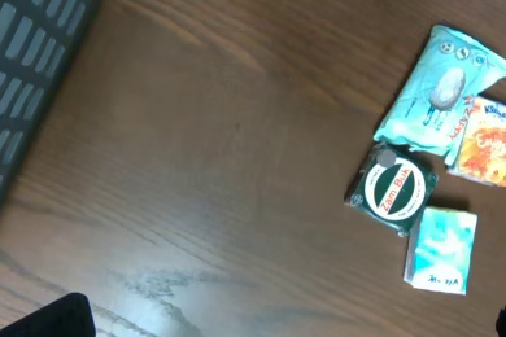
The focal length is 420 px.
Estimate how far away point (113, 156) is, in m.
0.375
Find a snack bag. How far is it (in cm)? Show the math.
Location: (484, 163)
Opposite edges: (477, 180), (502, 105)
Size in the image = √((502 - 477)² + (180 - 105)²) = 79 px
True size ≈ 7.3 cm
Depth = focal length · true size / size in the image = 420 · 7.3 / 79 = 38.8 cm
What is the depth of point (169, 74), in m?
0.381
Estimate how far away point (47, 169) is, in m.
0.368
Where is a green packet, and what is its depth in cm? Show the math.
Location: (391, 188)
Opposite edges: (359, 169), (424, 207)
Size in the image = √((424 - 359)² + (207 - 169)²) = 75 px
True size ≈ 6.8 cm
Depth = focal length · true size / size in the image = 420 · 6.8 / 75 = 38.1 cm
